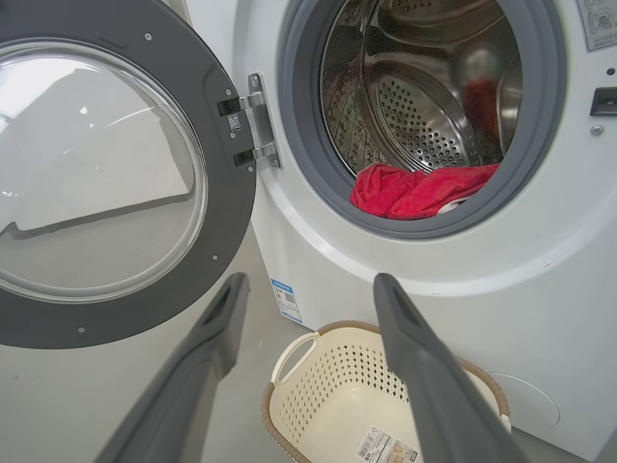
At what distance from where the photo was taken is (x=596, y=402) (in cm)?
34.5

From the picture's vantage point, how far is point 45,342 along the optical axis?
375 millimetres

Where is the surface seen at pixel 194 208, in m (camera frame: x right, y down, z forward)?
(-0.166, -0.034, 0.457)

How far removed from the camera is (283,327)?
760mm

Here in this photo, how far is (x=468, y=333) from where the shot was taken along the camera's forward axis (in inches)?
16.45

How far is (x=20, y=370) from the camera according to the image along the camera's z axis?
0.777m

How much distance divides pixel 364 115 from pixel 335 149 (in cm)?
28.5

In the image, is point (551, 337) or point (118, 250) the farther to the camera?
point (118, 250)

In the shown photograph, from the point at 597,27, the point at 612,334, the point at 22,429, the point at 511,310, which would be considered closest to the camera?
the point at 597,27

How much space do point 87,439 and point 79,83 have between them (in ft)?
2.146

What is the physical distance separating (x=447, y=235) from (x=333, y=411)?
0.377 m

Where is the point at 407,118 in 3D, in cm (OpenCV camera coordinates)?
(22.4, -25.9, 74.8)

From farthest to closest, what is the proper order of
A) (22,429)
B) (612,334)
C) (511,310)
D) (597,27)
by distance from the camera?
1. (22,429)
2. (511,310)
3. (612,334)
4. (597,27)

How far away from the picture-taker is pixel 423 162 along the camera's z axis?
76.1 cm

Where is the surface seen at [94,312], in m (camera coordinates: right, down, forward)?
(-0.286, 0.107, 0.402)

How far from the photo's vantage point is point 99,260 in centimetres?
39.7

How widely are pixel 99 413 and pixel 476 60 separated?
1.033m

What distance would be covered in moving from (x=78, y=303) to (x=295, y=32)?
438 millimetres

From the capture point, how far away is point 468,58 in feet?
1.999

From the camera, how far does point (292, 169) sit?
0.525 m

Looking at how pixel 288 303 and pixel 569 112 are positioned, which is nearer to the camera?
pixel 569 112

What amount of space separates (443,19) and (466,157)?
0.855 ft

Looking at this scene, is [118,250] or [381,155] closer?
[118,250]
